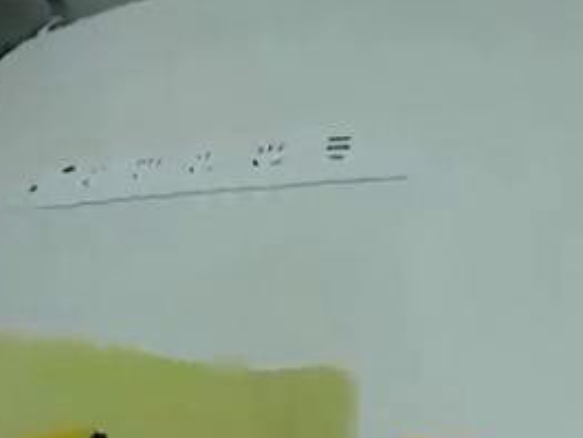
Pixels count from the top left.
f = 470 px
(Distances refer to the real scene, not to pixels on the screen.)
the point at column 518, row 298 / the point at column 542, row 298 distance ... 11 millimetres
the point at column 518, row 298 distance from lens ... 177 millimetres
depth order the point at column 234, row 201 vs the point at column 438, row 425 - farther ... the point at column 234, row 201
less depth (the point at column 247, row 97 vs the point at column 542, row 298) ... the point at column 542, row 298
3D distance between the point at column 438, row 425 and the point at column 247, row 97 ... 284 millimetres
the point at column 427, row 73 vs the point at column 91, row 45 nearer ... the point at column 427, row 73
